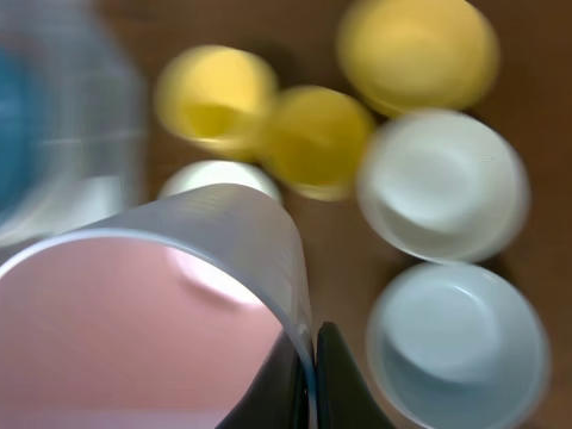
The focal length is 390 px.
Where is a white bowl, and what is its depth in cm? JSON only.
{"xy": [457, 343], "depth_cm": 31.3}
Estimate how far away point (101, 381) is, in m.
0.120
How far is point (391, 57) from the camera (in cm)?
36.8
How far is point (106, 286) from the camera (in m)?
0.130
